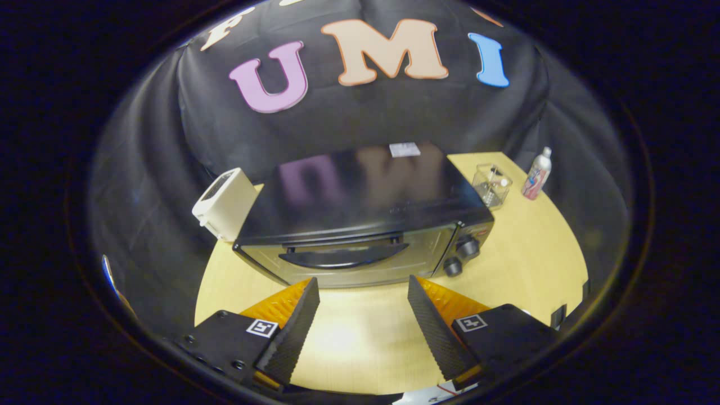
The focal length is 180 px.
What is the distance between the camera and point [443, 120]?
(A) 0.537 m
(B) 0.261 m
A
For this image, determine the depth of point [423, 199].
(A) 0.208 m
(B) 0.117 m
A
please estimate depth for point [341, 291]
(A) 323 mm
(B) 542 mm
A
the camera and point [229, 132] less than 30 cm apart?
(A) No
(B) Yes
A
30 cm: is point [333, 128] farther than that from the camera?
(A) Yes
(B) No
A
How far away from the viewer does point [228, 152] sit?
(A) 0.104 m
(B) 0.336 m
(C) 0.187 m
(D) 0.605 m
D
